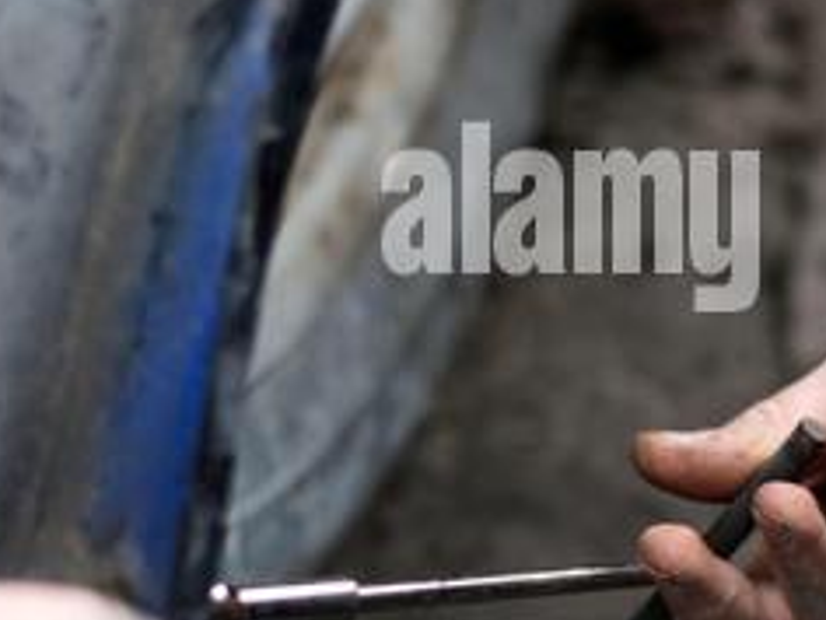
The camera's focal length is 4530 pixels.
> Please report the distance between the lens and the black screwdriver handle @ (715, 544). Give it in m.
1.26 m
> Tell me how far into the scene the screwdriver @ (404, 593) sits, measured from the camera. Give it in m.
1.26 m
